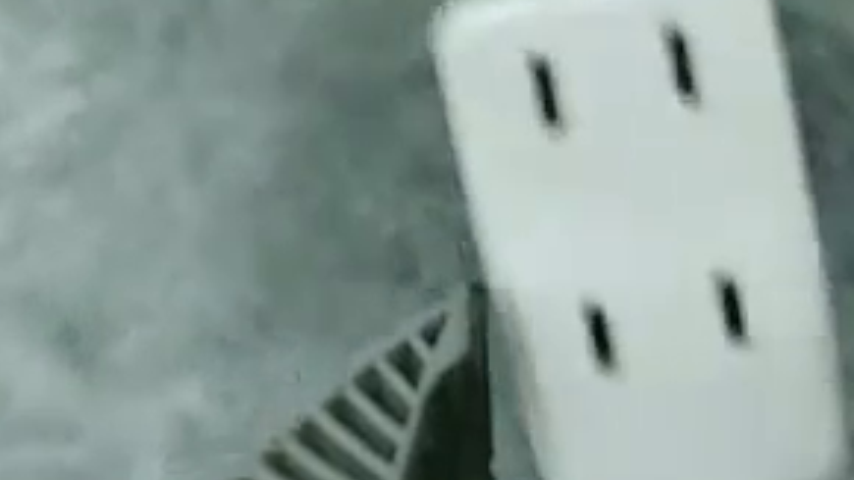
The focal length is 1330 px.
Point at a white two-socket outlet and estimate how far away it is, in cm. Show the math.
Position in the image: (619, 101)
Endpoints: (495, 299), (818, 231)
Apparent size = √((818 - 495)² + (299 - 231)²) = 330 px
Real size ≈ 2.9 cm
Depth = focal length × real size / apparent size = 1330 × 2.9 / 330 = 11.7 cm
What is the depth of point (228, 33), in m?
0.135
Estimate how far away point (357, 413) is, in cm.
10.1
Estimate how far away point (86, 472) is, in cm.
13.6
